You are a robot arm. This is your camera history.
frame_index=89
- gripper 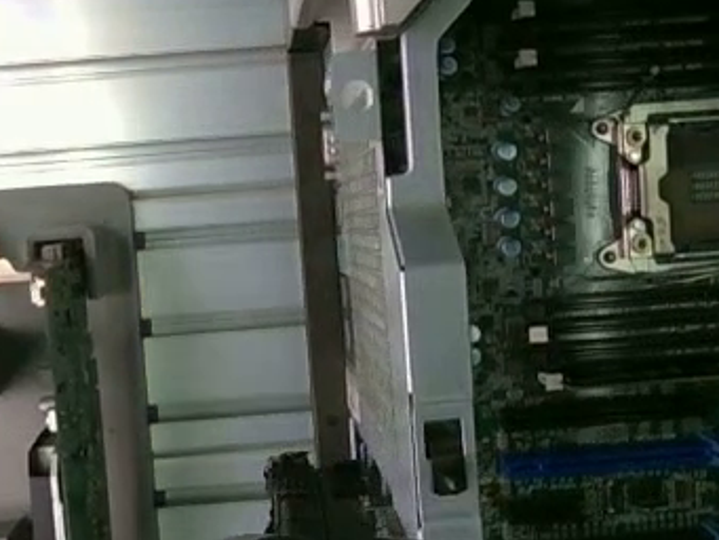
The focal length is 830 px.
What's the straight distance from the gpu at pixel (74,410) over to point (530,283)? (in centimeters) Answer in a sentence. The distance of the gpu at pixel (74,410) from point (530,283) is about 19.9cm.
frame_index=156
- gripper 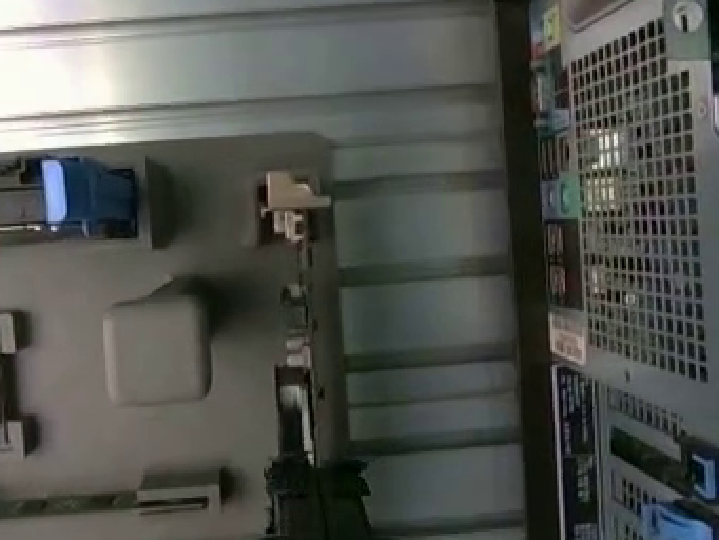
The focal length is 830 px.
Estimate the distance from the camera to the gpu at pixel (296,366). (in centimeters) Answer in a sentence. The range from the camera to the gpu at pixel (296,366) is 31.0cm.
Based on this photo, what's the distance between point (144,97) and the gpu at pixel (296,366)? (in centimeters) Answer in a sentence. A straight line from point (144,97) to the gpu at pixel (296,366) would be 14.6cm long.
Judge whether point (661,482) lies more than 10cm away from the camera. yep
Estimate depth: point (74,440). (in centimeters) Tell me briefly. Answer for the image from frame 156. Point (74,440) sits 36.4cm from the camera.
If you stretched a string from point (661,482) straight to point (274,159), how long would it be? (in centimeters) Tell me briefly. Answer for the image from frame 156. Going straight from point (661,482) to point (274,159) covers 20.0cm.
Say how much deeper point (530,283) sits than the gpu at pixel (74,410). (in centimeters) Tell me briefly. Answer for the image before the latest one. Depth-wise, point (530,283) exceeds the gpu at pixel (74,410) by 6.6cm.
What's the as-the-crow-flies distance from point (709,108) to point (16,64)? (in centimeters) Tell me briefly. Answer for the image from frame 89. The Euclidean distance from point (709,108) to point (16,64) measures 30.7cm.
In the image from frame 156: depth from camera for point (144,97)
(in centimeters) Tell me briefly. Point (144,97) sits 36.5cm from the camera.
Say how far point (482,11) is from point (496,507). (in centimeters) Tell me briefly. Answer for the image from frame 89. The estimated distance from point (496,507) to point (482,11) is 21.6cm.
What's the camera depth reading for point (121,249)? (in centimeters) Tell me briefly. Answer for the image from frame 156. The distance from the camera to point (121,249) is 35.7cm.
